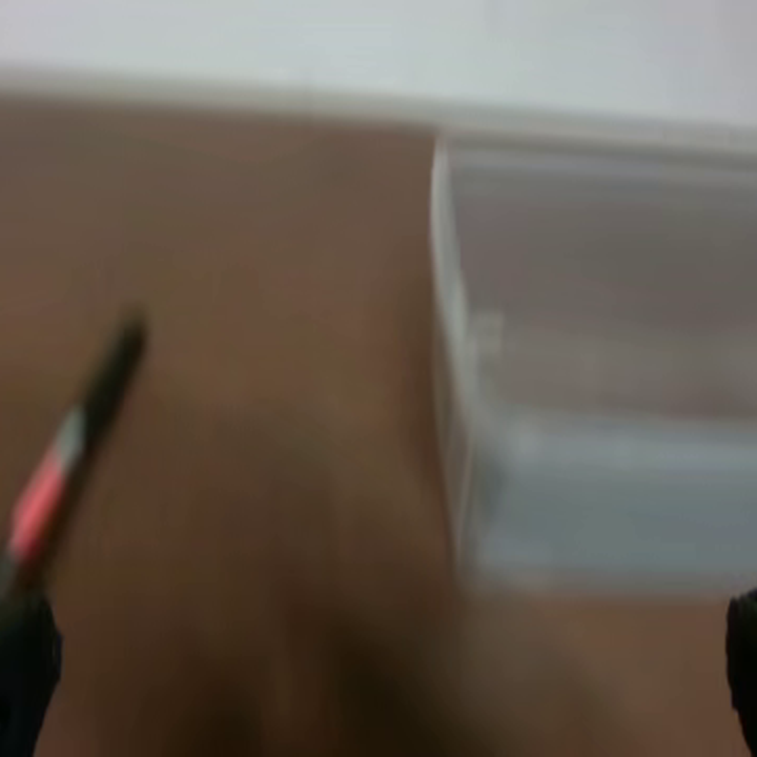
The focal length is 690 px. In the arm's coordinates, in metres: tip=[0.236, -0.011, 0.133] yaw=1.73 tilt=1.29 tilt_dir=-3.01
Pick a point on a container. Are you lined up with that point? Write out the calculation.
Container: pixel (751, 369)
Spot straight below the gripper: below the picture
Gap right in the picture ≈ 0.205 m
Gap up in the picture ≈ 0.227 m
Picture right, in the arm's axes = (cos(yaw), sin(yaw)) = (cos(1.73), sin(1.73)) = (-0.159, 0.987)
Picture up, in the arm's axes = (-sin(yaw), cos(yaw)) = (-0.987, -0.159)
Move = gap right × picture right + gap up × picture up = 0.205 × (-0.159, 0.987) + 0.227 × (-0.987, -0.159) = (-0.257, 0.166) m
Goal = tip + move = (0.236, -0.011) + (-0.257, 0.166) = (-0.021, 0.155) m
Distance to move = √((-0.257)² + 0.166²) = 0.306 m
Lined up (within 0.02 m)? 0.306 ≥ 0.02, so no
